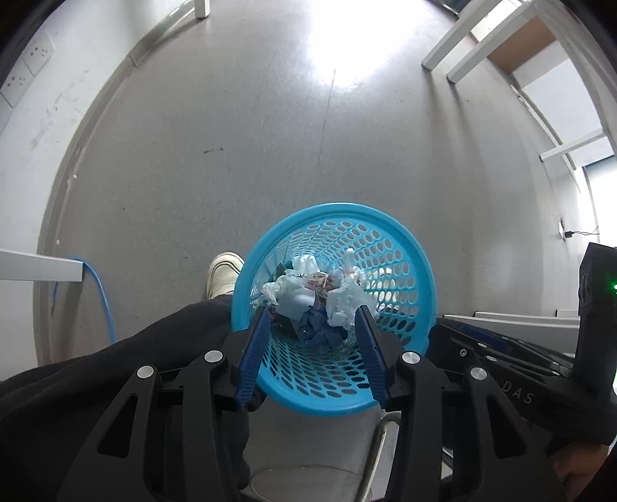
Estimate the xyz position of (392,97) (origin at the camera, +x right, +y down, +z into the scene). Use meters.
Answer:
(0.275, -0.535, 0.639)

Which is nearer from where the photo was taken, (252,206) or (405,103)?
(252,206)

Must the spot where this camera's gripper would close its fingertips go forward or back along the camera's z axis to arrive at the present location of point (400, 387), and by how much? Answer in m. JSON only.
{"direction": "back", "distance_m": 0.060}

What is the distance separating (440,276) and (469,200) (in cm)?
30.8

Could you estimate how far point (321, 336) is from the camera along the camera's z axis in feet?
1.291

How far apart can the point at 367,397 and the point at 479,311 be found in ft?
1.979

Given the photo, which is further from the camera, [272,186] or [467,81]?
[467,81]

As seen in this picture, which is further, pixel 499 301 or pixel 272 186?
pixel 499 301

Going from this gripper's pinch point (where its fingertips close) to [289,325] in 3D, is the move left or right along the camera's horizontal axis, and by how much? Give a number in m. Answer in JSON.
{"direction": "left", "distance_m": 0.042}

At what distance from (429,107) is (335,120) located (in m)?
0.432

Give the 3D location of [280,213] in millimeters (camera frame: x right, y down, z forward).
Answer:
(-68, -94, 518)

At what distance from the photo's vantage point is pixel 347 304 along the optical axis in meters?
0.378

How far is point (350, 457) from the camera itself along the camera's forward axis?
1.601 feet

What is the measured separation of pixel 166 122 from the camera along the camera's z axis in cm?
46.8

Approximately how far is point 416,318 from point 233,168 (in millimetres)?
483

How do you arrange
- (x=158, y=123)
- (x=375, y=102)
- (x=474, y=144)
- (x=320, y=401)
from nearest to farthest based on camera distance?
(x=320, y=401)
(x=158, y=123)
(x=375, y=102)
(x=474, y=144)

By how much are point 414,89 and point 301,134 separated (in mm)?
543

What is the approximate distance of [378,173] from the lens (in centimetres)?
58.6

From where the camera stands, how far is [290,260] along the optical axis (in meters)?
0.493

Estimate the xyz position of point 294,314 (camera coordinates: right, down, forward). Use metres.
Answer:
(-0.032, 0.106, 0.419)

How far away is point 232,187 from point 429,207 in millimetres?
530

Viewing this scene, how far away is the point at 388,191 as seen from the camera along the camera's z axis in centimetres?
58.7

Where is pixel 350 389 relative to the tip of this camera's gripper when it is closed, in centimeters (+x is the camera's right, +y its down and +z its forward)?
(5.6, 15.5, 16.4)

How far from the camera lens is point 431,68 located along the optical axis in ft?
2.329

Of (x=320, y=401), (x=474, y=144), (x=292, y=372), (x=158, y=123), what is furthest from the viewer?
(x=474, y=144)

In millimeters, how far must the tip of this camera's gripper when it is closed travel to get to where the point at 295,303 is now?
288

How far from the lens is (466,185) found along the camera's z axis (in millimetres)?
669
